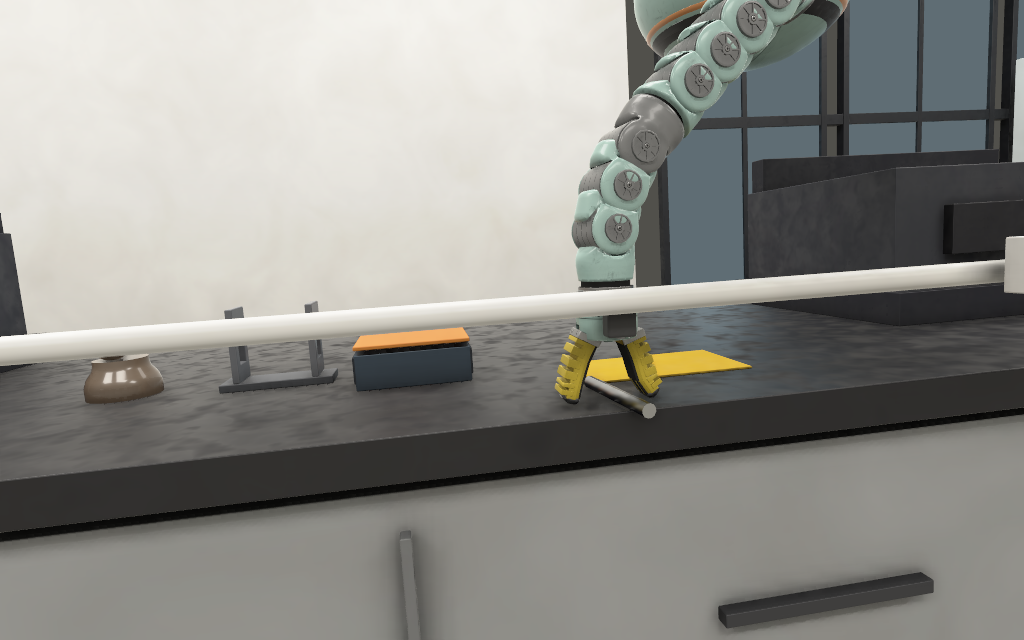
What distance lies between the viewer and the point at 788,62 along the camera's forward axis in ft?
9.340

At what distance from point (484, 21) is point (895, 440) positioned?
2.497 m

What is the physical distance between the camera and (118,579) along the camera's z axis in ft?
1.969

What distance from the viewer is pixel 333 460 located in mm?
592

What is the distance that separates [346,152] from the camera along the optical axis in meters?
2.616

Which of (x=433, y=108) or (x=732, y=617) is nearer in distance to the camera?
(x=732, y=617)

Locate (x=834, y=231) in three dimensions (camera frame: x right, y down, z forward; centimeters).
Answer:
(66.5, -18.2, 122.2)

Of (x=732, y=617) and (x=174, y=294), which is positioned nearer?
(x=732, y=617)

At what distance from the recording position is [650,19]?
3.097 ft

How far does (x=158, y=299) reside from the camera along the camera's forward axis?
2.557 meters

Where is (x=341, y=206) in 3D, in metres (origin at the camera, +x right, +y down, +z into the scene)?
(-0.758, -0.505, 2.637)

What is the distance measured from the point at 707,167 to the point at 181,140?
7.726 ft

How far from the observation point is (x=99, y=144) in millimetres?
2456

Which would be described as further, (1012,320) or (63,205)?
(63,205)

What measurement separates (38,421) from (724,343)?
0.997 metres

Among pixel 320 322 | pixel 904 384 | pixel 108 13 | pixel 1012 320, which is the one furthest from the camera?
pixel 108 13

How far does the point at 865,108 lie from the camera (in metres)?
2.938

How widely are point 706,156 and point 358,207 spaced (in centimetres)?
164.8

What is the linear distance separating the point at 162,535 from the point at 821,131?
3168 mm

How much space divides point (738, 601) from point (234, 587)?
57.7 centimetres

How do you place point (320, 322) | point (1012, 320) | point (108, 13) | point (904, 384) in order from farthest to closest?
point (108, 13)
point (1012, 320)
point (904, 384)
point (320, 322)

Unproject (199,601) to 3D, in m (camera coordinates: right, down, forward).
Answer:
(-0.324, 0.292, 0.616)

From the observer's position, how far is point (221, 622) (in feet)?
2.040
